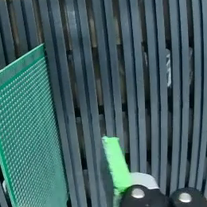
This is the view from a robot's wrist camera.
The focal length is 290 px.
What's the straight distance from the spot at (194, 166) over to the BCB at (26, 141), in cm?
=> 13.7 cm.
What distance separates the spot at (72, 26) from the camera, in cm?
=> 17.1 cm.
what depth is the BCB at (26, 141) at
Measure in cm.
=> 14.6 cm.
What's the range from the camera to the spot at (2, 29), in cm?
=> 16.9 cm.
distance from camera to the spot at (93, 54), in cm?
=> 18.4 cm.
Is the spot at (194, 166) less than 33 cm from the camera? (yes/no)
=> Yes.
